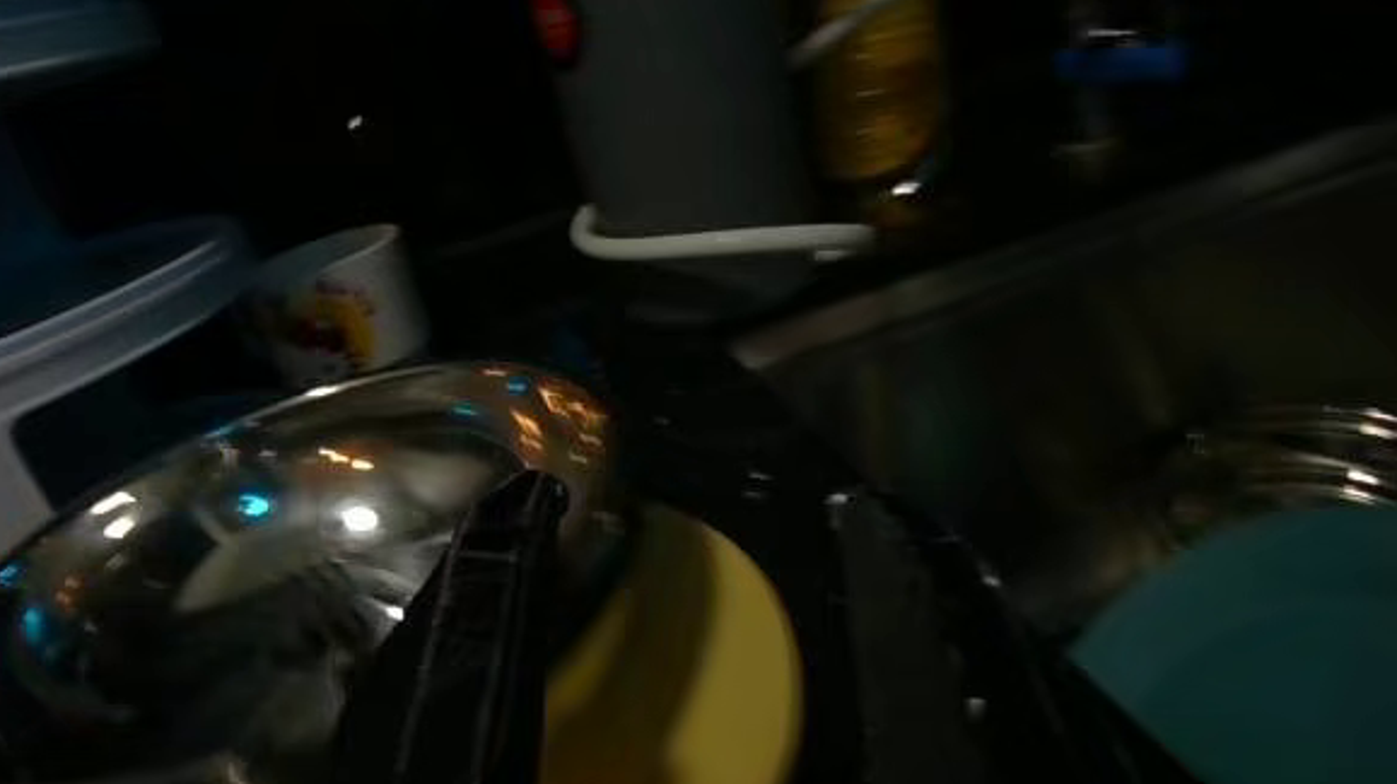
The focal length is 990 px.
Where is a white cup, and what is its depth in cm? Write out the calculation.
Position in the image: (338, 312)
Edges: (256, 332), (410, 285)
Apparent size = sqrt((410 - 256)^2 + (332 - 285)^2) = 161 px
Actual size ≈ 8.1 cm
Depth = focal length * actual size / apparent size = 990 * 8.1 / 161 = 49.8 cm
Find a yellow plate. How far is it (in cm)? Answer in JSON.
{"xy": [676, 708], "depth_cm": 23.2}
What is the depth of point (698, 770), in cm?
21.1
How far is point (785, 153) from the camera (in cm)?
48.9
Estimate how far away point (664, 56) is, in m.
0.450
